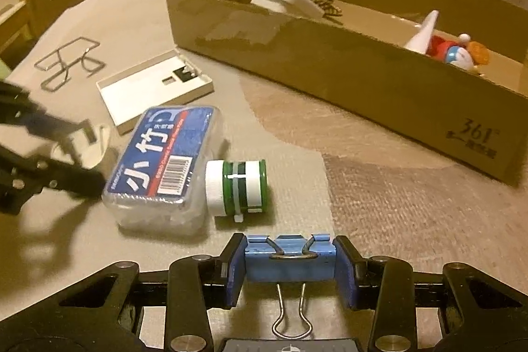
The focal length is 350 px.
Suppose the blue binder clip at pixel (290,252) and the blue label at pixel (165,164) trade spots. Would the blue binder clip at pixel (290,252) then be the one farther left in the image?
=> yes
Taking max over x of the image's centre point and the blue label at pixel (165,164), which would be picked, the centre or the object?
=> the centre
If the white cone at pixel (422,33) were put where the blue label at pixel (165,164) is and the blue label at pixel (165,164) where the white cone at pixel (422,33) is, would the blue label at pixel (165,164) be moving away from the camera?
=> yes
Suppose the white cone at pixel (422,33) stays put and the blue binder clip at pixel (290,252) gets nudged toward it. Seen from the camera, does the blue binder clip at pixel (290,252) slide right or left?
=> right
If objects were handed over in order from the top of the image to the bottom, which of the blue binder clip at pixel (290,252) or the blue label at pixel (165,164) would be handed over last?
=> the blue binder clip
